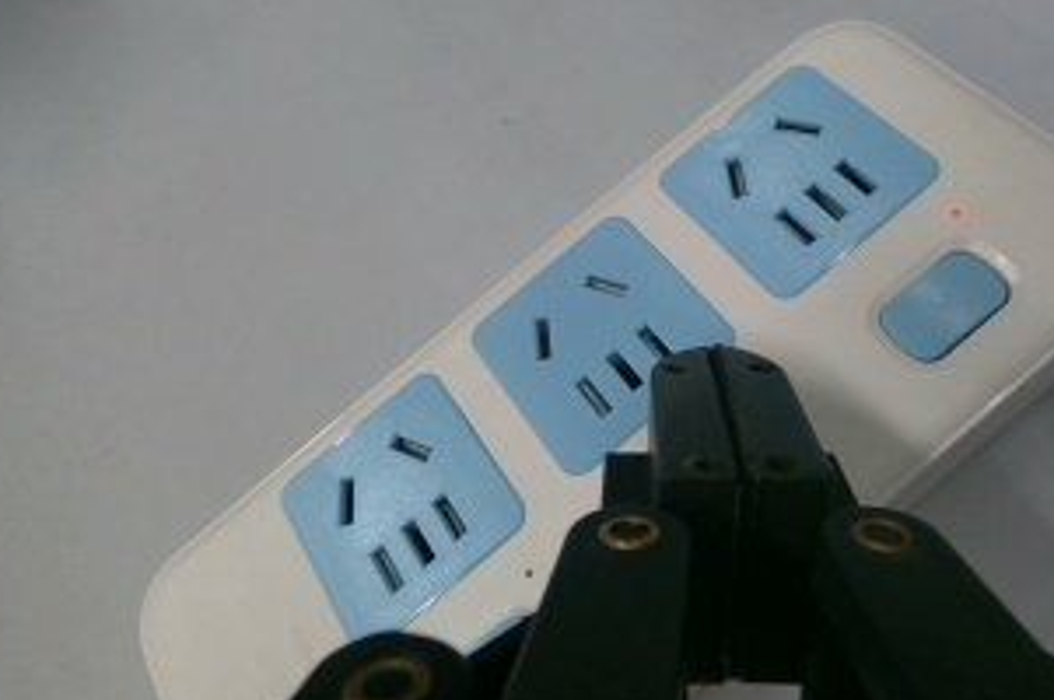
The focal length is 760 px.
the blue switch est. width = 1.1 centimetres
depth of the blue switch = 11.1 centimetres
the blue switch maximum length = 1.8 centimetres
